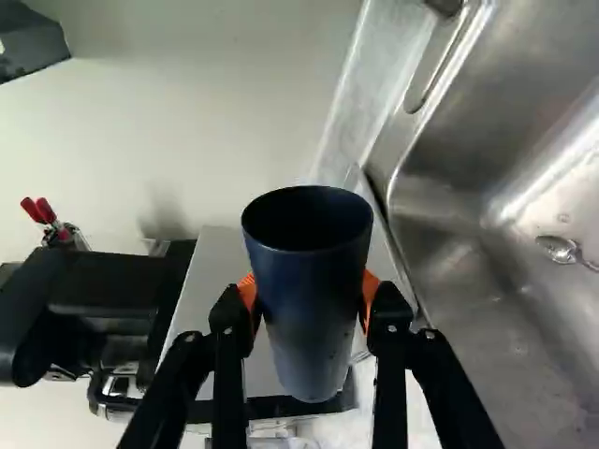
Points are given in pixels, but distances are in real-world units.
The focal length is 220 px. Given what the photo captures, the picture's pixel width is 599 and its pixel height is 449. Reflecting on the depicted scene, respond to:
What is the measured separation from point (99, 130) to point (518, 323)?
745 millimetres

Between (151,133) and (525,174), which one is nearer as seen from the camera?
(525,174)

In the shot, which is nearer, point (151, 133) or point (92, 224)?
point (151, 133)

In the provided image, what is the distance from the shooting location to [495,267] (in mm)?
327

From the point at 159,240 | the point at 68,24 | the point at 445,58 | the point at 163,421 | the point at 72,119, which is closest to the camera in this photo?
the point at 163,421

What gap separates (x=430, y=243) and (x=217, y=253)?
16.10 inches

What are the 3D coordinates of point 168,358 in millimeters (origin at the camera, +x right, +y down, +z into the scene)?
(-68, 61, 109)

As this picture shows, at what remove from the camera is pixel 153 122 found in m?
0.421

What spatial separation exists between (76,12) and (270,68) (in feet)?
0.938

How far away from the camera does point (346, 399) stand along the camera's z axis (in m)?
0.391

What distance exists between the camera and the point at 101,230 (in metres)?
0.616

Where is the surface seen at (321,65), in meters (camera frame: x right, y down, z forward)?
(0.022, -0.281, 0.374)

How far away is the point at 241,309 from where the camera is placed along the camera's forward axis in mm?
131

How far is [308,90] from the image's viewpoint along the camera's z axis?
39.9 centimetres

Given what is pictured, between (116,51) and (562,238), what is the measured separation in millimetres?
709

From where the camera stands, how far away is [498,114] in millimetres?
289

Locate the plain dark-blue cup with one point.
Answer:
(315,342)

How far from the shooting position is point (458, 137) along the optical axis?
0.313 metres
